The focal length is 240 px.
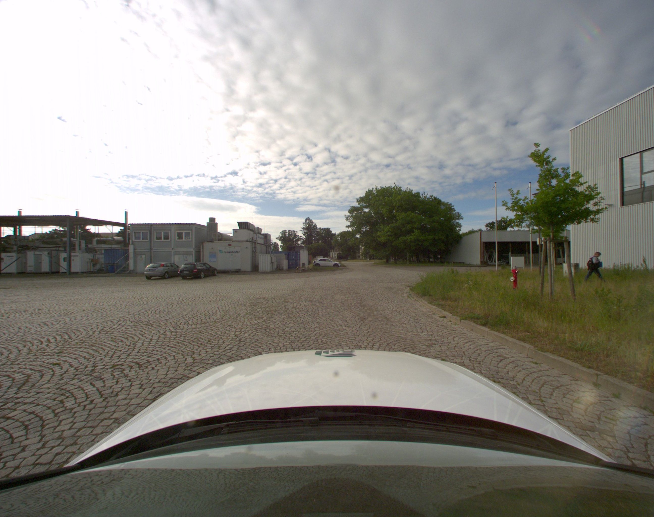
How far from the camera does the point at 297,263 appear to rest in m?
35.0

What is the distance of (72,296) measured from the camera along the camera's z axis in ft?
35.2

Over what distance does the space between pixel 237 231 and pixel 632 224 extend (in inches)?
1460

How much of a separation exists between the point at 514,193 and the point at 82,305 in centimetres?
1461

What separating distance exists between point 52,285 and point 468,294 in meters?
28.8

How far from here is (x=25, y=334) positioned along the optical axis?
4.86m

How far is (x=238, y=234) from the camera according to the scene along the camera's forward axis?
94.7ft

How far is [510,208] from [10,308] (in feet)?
54.8

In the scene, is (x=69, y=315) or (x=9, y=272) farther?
(x=9, y=272)

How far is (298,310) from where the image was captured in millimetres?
7420

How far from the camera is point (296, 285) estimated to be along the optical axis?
563 inches

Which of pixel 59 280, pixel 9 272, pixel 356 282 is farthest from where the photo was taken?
pixel 9 272

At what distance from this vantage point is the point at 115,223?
1418 inches

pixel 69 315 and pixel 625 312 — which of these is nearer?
pixel 625 312

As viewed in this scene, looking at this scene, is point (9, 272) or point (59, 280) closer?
point (59, 280)

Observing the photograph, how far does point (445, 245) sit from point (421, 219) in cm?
929

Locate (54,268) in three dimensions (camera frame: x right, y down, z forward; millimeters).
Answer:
(-35152, 1406, 30997)

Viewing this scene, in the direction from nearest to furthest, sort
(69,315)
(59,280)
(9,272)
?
1. (69,315)
2. (59,280)
3. (9,272)

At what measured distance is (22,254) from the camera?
3104 centimetres

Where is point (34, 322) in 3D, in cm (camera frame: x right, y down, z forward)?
(-707, 155, 583)

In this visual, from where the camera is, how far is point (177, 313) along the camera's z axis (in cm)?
690

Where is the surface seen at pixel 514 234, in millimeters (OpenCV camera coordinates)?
(29597, -3645, 39649)

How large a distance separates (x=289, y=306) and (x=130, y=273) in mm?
29814
